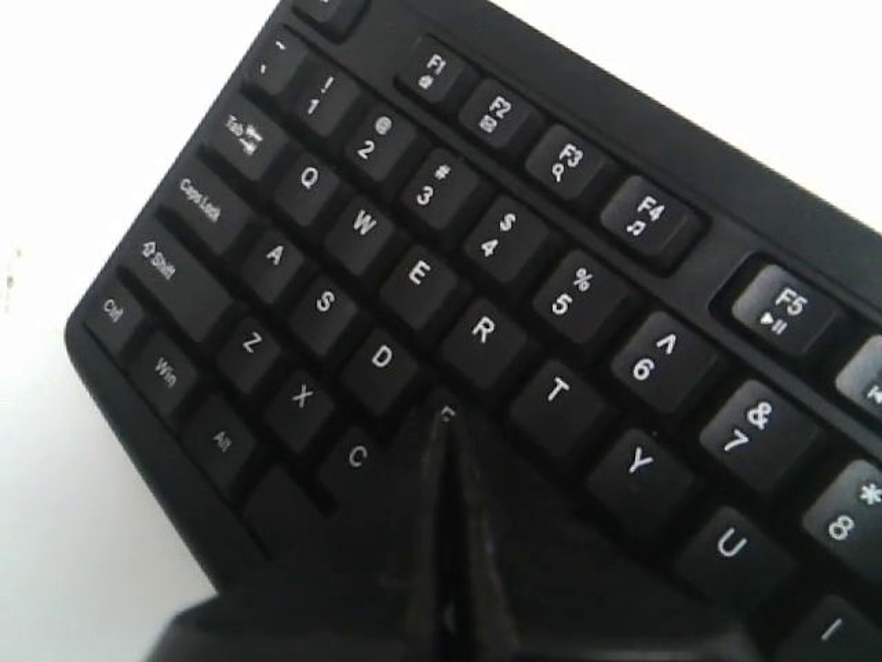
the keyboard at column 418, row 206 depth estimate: 14.7 cm.
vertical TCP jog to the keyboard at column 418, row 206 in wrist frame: Up 4.2 cm.
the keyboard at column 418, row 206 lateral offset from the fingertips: Left 0.6 cm.
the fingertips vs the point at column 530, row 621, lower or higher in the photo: Higher.
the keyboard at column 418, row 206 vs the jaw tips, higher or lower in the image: Higher.
